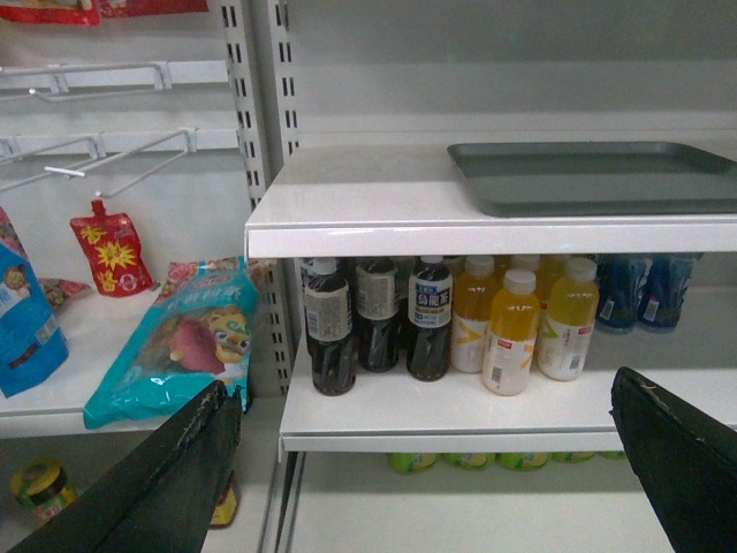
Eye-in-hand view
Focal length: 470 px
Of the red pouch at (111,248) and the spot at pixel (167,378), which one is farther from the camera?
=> The red pouch at (111,248).
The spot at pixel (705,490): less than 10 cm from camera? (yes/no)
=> Yes.
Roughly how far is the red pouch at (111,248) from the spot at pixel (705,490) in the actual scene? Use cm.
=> 89.7 cm.
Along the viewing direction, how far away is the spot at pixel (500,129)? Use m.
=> 0.775 m.
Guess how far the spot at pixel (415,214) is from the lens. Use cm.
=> 49.7 cm.
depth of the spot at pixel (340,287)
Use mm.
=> 616 mm.
